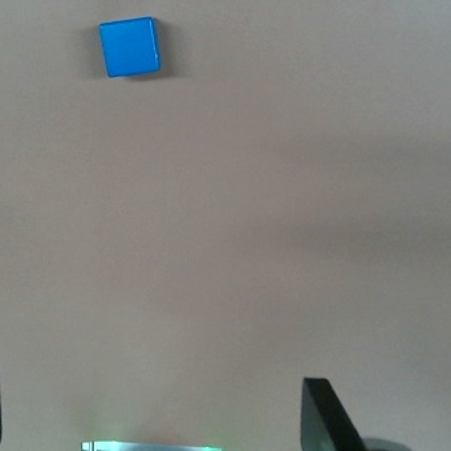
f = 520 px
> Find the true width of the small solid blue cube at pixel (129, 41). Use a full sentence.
Side to side, the width of the small solid blue cube at pixel (129, 41) is about 51 millimeters.
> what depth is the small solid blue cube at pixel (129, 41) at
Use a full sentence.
The camera's distance to the small solid blue cube at pixel (129, 41) comes out to 477 millimeters.
